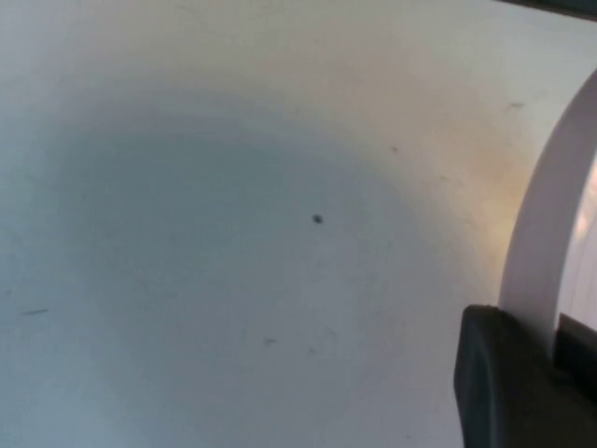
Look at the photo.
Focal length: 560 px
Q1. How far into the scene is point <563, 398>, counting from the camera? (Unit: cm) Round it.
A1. Estimated at 7 cm.

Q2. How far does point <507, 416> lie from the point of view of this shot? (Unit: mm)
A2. Point <507, 416> sits about 70 mm away.

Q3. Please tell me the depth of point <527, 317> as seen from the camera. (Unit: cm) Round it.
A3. I'd say 10 cm.

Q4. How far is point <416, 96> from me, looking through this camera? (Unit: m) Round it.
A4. Maybe 0.21 m.

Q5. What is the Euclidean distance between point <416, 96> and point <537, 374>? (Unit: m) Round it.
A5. Estimated: 0.15 m.

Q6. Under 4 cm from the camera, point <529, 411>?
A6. nope

